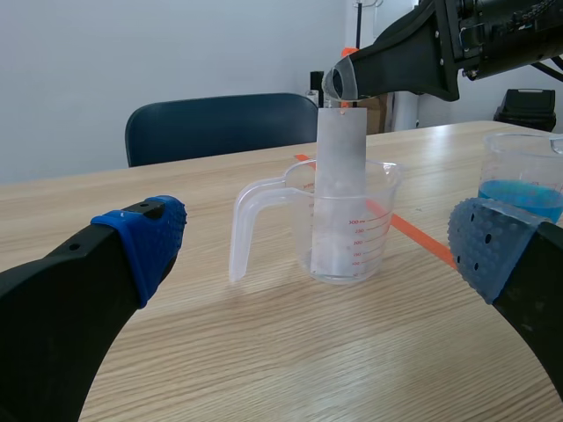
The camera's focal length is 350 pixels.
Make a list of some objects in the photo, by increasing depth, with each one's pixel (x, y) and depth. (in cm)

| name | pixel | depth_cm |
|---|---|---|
| clear plastic measuring cup | [356, 253] | 26.4 |
| white rectangular strip | [340, 171] | 30.6 |
| clear plastic measuring cup | [525, 171] | 32.1 |
| dark blue chair | [157, 133] | 70.5 |
| cardboard box | [377, 108] | 253.6 |

